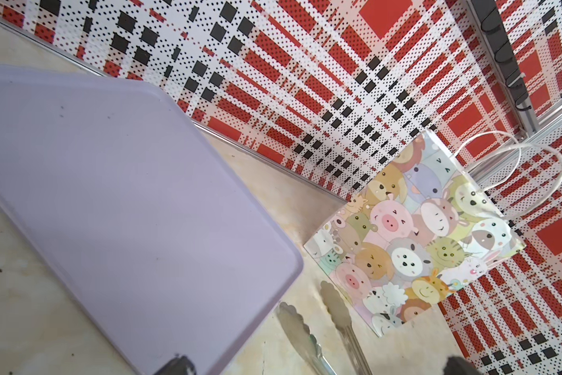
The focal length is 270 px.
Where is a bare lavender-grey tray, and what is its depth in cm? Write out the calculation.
Location: (95, 211)
Opposite edges: (13, 66), (244, 343)
Span in pixels = √((244 − 13)² + (343 − 66)²) = 361 px
True span ≈ 39.2 cm
Depth = focal length × true span ÷ span in pixels = 270 × 39.2 ÷ 361 = 29.3 cm
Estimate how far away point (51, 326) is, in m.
0.206
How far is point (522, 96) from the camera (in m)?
0.614
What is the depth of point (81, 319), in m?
0.220
